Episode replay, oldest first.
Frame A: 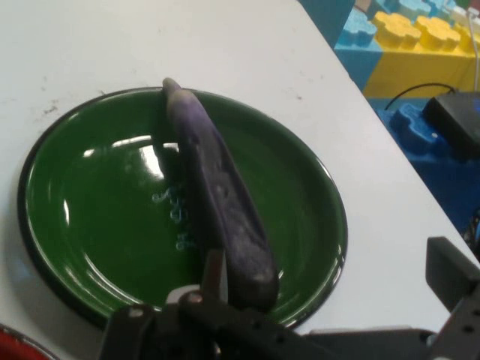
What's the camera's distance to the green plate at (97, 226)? 12 inches
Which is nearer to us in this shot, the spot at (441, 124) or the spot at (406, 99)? the spot at (441, 124)
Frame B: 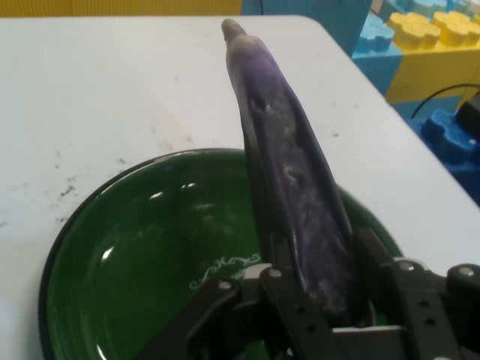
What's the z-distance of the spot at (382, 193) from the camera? 15 inches
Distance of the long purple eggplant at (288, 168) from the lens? 7 inches
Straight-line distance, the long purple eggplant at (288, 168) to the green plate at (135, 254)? 6 inches
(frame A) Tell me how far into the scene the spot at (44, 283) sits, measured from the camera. 10 inches
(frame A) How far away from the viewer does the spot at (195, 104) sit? 14 inches
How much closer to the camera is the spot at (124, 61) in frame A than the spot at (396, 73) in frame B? 28 inches
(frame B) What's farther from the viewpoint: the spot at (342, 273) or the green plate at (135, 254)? the green plate at (135, 254)
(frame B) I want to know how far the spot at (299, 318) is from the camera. 4 inches
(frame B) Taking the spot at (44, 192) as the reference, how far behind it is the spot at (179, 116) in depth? 4 inches
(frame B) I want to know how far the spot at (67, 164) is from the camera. 14 inches
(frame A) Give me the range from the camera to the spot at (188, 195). 13 inches
